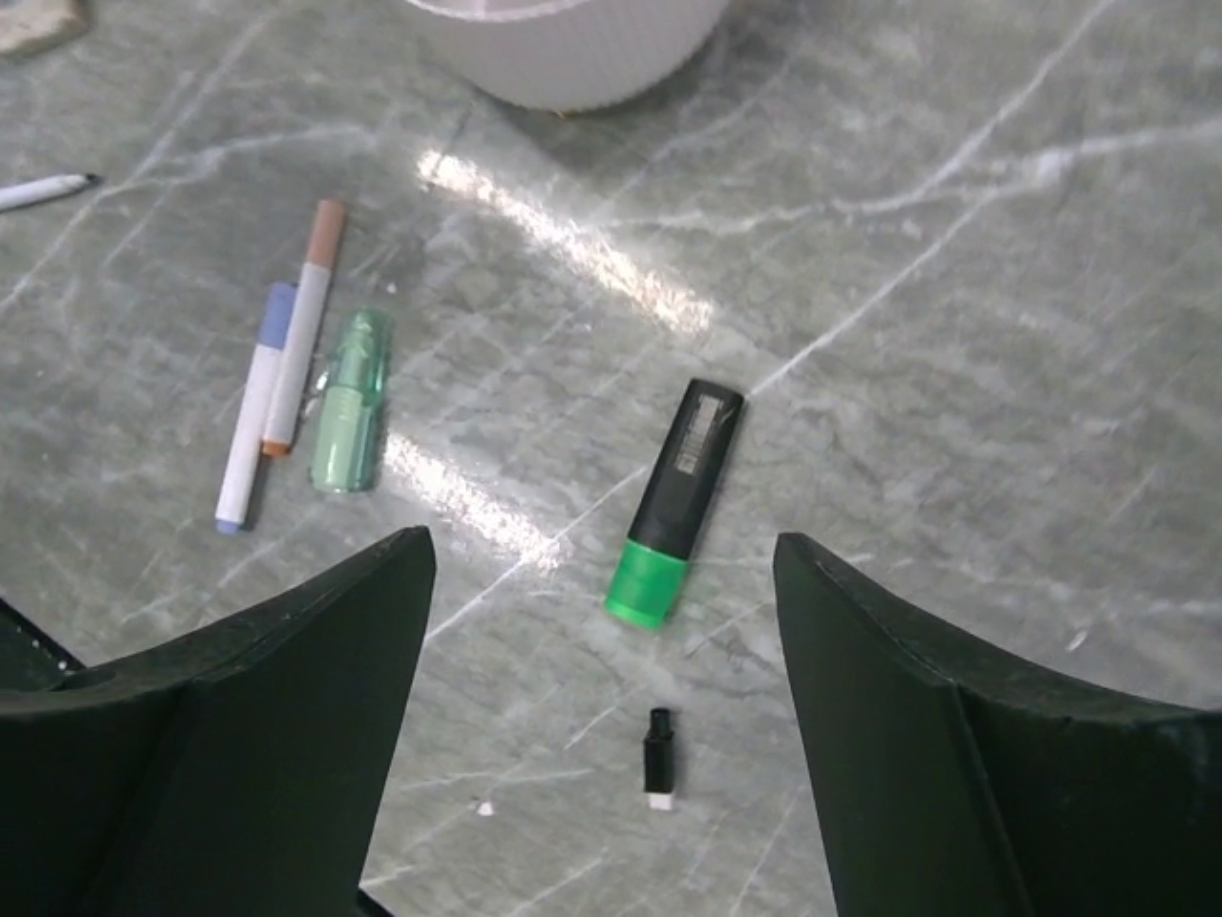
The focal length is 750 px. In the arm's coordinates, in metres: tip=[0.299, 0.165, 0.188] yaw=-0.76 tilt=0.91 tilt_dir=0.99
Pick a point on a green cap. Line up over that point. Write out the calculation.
Green cap: at (650, 585)
Where the gripper would land: (705, 506)
Offset right in the image ≈ -0.022 m
Offset up in the image ≈ -0.033 m
Image right, in the arm's axes = (cos(yaw), sin(yaw)) = (cos(-0.76), sin(-0.76)) = (0.725, -0.689)
Image up, in the arm's axes = (-sin(yaw), cos(yaw)) = (0.689, 0.725)
Move = offset right × image right + offset up × image up = -0.022 × (0.725, -0.689) + (-0.033) × (0.689, 0.725) = (-0.039, -0.009) m
Goal = tip + move = (0.299, 0.165) + (-0.039, -0.009) = (0.260, 0.156) m
Distance to move = √((-0.039)² + (-0.009)²) = 0.040 m
Lined up to begin with (within 0.02 m)? 0.040 ≥ 0.02, so no
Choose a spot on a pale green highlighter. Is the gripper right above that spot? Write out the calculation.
Pale green highlighter: at (354, 405)
Where the gripper would land: (705, 506)
Offset right in the image ≈ -0.160 m
Offset up in the image ≈ 0.044 m
Image right, in the arm's axes = (cos(yaw), sin(yaw)) = (cos(-0.76), sin(-0.76)) = (0.725, -0.689)
Image up, in the arm's axes = (-sin(yaw), cos(yaw)) = (0.689, 0.725)
Move = offset right × image right + offset up × image up = -0.160 × (0.725, -0.689) + 0.044 × (0.689, 0.725) = (-0.086, 0.142) m
Goal = tip + move = (0.299, 0.165) + (-0.086, 0.142) = (0.213, 0.307) m
Distance to move = √((-0.086)² + 0.142²) = 0.166 m
Lined up (within 0.02 m)? 0.166 ≥ 0.02, so no
